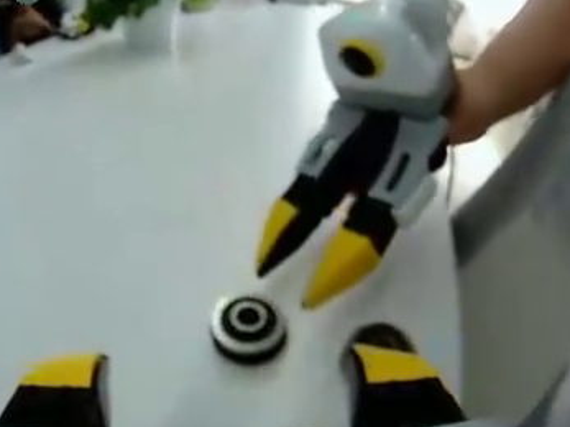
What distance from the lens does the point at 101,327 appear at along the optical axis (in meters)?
0.185

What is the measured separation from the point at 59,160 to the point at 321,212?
293mm

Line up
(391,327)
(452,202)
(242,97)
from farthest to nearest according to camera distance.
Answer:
1. (242,97)
2. (452,202)
3. (391,327)

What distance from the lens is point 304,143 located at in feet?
1.268

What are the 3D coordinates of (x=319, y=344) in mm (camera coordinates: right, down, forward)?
(23, 77, 198)

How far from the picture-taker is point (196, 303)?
212 mm

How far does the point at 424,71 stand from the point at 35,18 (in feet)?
5.936

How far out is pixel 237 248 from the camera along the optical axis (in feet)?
0.828

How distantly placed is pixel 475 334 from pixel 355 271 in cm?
14.4

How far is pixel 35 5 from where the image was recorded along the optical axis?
3.962ft

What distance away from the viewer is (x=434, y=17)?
0.154 metres

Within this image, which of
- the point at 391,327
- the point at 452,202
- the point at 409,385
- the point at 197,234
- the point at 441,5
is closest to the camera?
the point at 409,385

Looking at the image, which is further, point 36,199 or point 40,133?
point 40,133

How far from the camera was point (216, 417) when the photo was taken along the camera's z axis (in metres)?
0.156

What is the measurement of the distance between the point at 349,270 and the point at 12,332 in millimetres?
211

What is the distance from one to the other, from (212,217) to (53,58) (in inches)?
31.34

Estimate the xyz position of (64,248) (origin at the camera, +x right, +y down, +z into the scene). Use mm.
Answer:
(-167, 30, 229)

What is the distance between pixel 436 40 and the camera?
164 mm

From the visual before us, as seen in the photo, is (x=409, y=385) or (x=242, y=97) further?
(x=242, y=97)

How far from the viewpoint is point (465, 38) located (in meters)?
4.048

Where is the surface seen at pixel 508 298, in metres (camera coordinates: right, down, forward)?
(0.182, 0.068, 0.234)

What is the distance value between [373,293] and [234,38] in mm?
808

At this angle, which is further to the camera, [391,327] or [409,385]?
[391,327]
